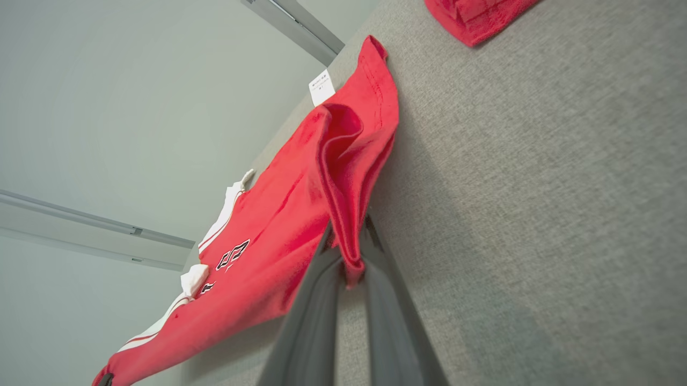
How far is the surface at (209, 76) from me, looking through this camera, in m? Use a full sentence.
Looking through the camera, the surface at (209, 76) is about 0.634 metres away.

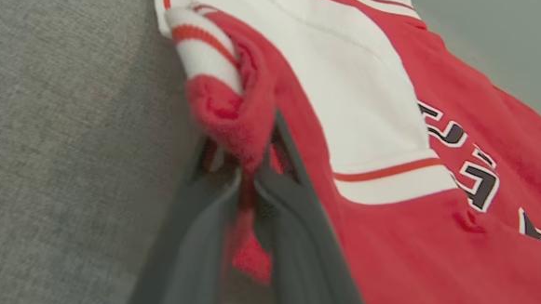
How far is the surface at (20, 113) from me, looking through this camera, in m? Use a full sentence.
Looking through the camera, the surface at (20, 113) is about 0.121 metres away.

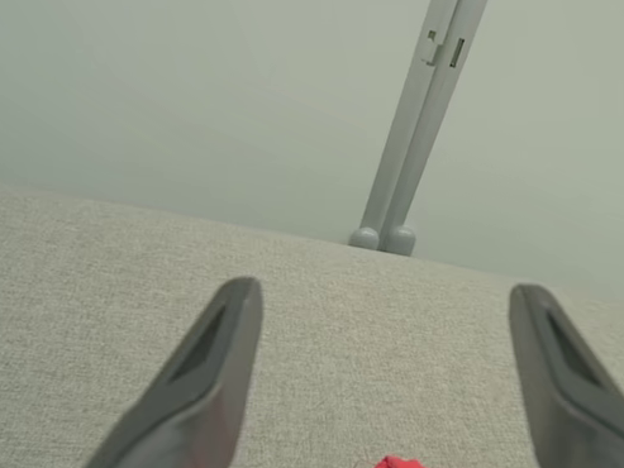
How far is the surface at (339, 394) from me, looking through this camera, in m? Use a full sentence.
Looking through the camera, the surface at (339, 394) is about 0.308 metres away.

